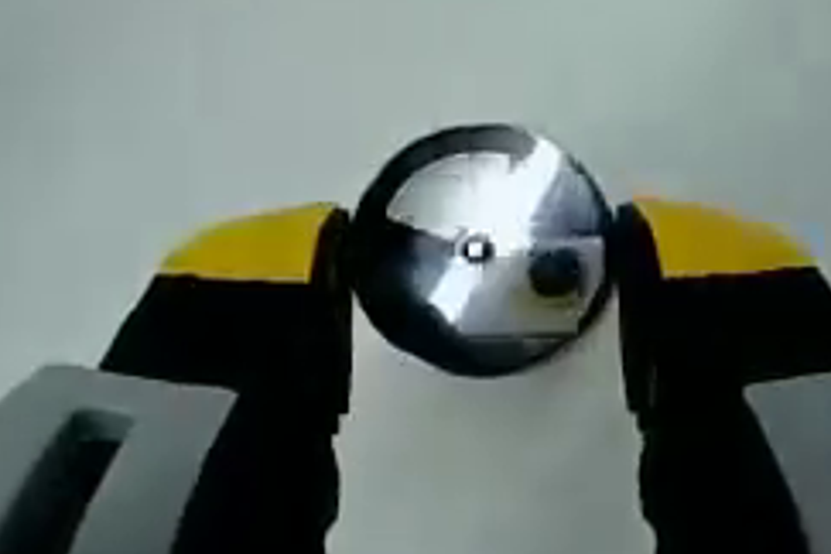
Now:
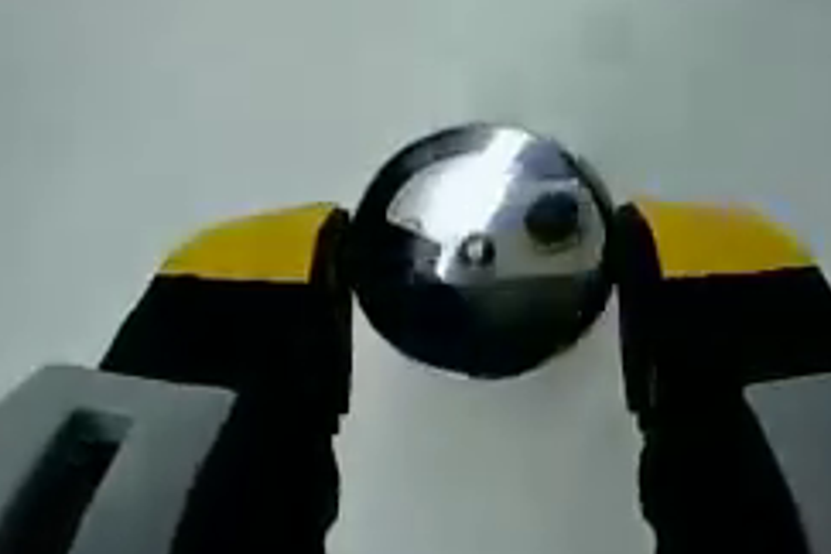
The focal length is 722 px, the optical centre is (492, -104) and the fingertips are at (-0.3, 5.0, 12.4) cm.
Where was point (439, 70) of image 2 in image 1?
[485, 83]
